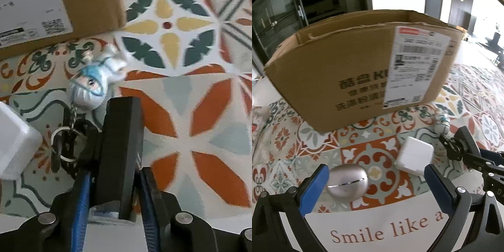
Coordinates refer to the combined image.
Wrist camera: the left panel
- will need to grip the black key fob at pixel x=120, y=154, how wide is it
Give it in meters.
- 0.021 m
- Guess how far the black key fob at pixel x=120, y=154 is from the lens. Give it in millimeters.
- 115 mm
